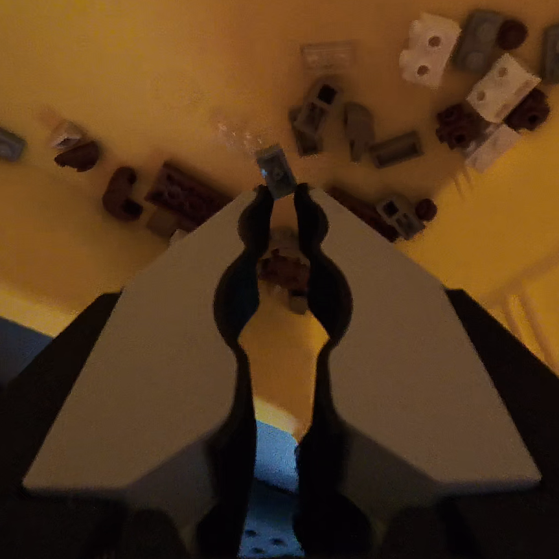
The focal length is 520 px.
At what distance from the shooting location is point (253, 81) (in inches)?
5.97

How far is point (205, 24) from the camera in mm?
140

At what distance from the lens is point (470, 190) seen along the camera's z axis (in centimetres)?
16.4

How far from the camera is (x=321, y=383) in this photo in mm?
79

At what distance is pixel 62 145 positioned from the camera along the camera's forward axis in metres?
0.170

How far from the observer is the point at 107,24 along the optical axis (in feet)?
0.467

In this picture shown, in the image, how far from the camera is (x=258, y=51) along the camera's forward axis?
14.5 cm
